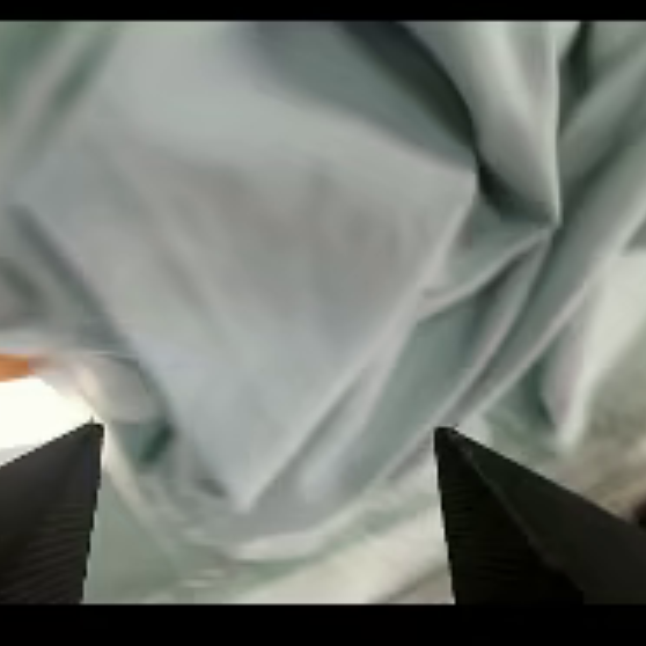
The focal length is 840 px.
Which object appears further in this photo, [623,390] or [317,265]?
[623,390]

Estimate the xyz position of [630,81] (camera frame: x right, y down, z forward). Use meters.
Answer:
(0.132, -0.104, 0.366)

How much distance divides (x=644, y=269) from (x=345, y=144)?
0.27 m

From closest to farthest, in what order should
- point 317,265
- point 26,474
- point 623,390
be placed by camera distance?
point 26,474 → point 317,265 → point 623,390

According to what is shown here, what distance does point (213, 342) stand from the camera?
253mm

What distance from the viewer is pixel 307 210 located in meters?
0.26

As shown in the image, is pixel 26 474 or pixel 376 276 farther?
pixel 376 276

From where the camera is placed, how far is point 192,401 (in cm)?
25.7

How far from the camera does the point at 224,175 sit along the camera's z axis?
23.2 centimetres

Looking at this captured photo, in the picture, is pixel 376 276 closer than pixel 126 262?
No

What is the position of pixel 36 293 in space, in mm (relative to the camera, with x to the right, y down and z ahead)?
(-71, -7, 203)

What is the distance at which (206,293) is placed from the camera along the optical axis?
0.801 ft

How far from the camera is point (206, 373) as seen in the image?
0.26m

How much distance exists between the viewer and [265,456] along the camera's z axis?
0.951 ft

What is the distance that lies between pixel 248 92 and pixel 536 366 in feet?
0.81

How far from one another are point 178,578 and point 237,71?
17.1 centimetres

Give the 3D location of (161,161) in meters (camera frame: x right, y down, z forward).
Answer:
(-0.042, -0.042, 0.216)

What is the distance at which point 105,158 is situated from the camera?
8.05 inches

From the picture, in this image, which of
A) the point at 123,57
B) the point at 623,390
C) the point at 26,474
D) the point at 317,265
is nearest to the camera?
the point at 26,474

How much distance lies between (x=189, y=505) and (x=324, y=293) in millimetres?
84

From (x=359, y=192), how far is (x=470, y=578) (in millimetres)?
185

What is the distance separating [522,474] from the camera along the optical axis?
10.2cm
